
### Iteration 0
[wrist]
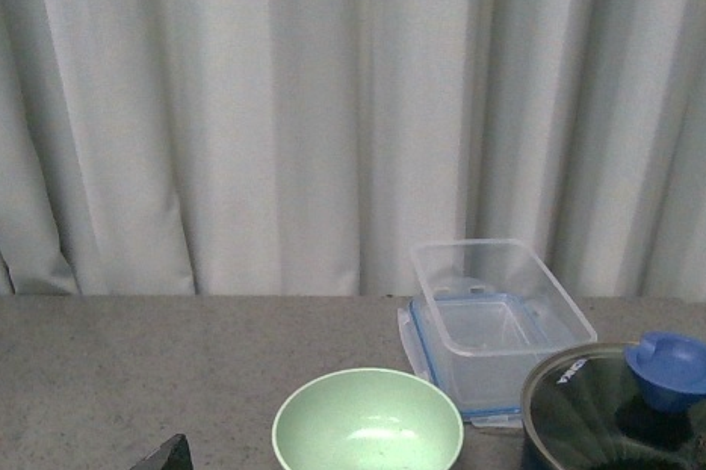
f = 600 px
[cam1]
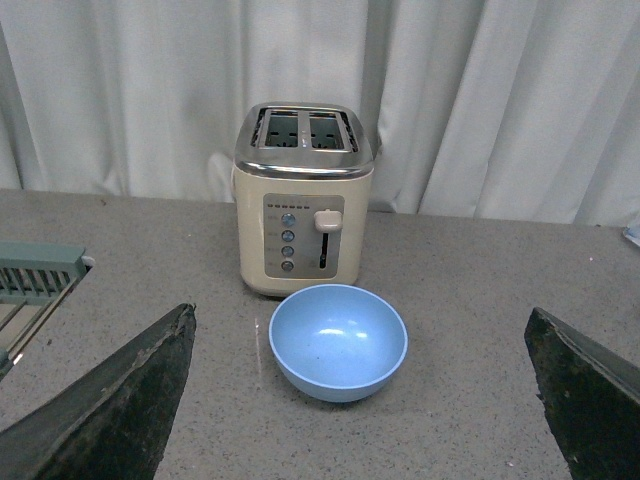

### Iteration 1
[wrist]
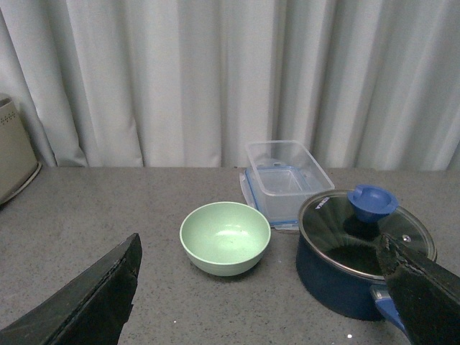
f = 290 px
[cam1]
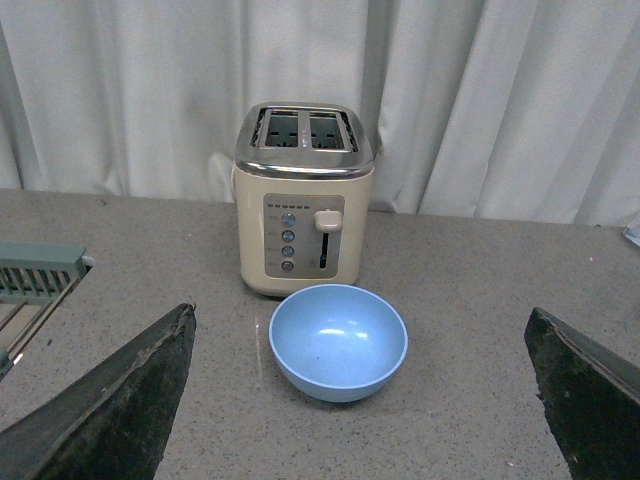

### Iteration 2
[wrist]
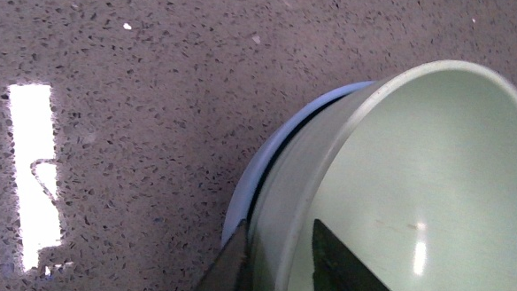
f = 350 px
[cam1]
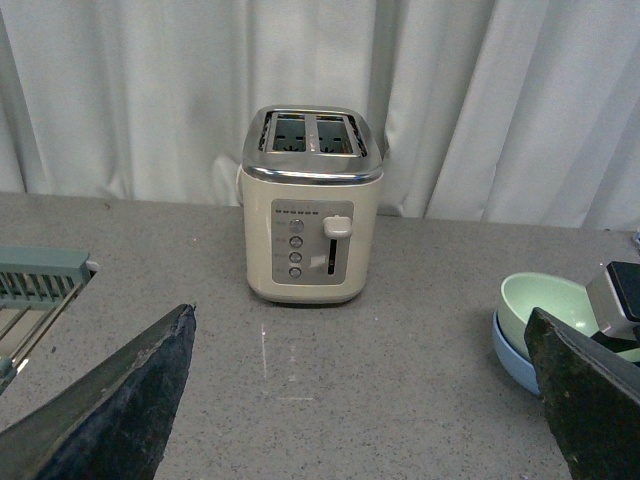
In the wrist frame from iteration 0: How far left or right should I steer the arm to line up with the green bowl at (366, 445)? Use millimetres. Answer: Left by 19 millimeters
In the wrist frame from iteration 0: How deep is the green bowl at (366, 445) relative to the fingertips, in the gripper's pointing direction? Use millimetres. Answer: Approx. 291 millimeters
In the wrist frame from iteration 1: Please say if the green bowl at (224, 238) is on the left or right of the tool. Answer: Left
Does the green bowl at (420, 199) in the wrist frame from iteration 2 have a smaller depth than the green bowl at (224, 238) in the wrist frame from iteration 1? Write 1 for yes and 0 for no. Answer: 1
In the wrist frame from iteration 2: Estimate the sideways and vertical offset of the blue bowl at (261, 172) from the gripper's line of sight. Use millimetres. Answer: Left by 2 millimeters and up by 8 millimeters
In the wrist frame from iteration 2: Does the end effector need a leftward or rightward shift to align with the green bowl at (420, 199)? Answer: Right
